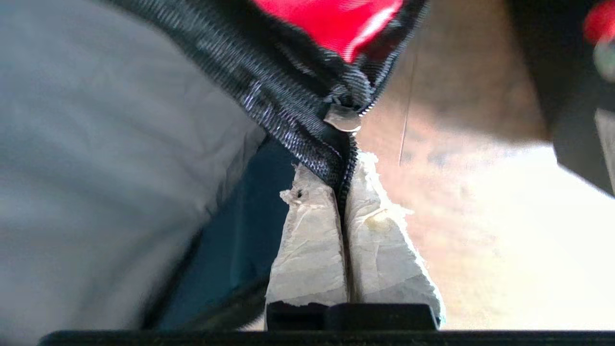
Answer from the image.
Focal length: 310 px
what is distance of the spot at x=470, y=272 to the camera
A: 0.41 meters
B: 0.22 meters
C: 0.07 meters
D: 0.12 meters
A: 0.41 meters
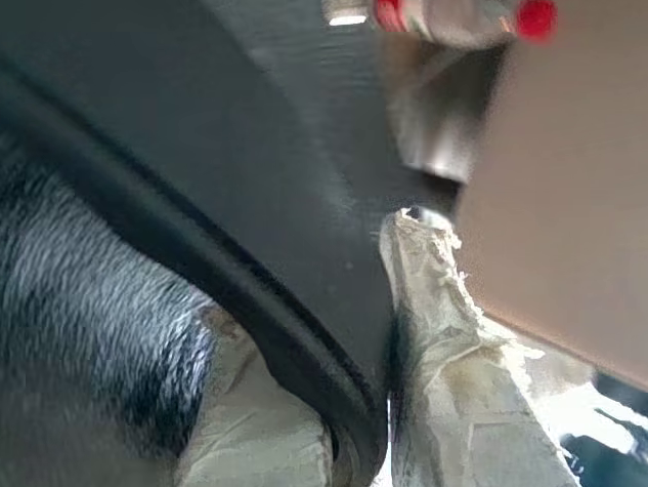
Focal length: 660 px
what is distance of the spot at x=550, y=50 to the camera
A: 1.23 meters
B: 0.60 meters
B: 0.60 meters
